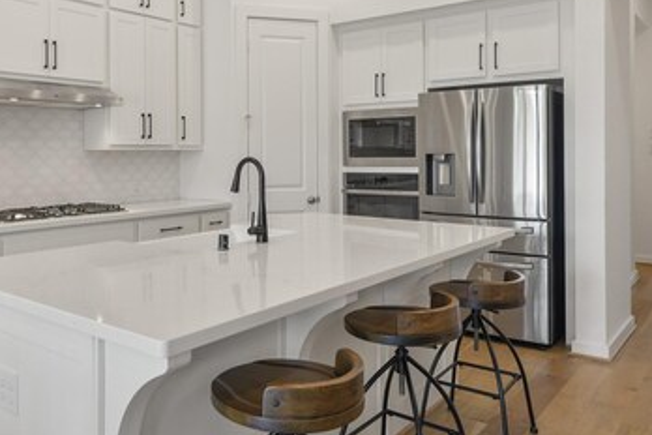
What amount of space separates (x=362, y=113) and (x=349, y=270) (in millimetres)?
3127

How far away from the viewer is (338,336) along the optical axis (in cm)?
248

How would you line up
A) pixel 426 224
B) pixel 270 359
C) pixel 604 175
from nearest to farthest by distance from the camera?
pixel 270 359, pixel 426 224, pixel 604 175

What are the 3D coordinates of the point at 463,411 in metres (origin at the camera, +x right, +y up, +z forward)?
(0.66, -0.93, 3.26)

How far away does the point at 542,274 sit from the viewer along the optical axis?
4188 mm

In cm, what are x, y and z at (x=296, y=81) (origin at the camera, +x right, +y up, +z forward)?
(-23, 108, 489)

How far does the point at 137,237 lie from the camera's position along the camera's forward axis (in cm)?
405

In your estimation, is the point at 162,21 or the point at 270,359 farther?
the point at 162,21

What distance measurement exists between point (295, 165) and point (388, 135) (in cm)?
76

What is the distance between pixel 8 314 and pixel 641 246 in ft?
23.0

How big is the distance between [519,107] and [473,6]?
2.90ft

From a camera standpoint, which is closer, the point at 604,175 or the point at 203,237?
the point at 203,237

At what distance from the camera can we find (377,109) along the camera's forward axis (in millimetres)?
4931

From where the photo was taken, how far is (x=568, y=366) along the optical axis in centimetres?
398

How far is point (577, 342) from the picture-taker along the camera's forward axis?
4189 mm

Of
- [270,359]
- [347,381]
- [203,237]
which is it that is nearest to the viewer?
[347,381]

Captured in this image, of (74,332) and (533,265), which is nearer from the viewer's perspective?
(74,332)

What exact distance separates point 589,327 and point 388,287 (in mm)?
2024

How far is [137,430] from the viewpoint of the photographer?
1.58m

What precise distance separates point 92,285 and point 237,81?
312cm

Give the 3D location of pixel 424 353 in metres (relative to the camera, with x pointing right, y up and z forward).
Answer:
(0.44, -0.62, 3.05)

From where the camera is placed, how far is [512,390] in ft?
11.6

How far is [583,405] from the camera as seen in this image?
3395mm
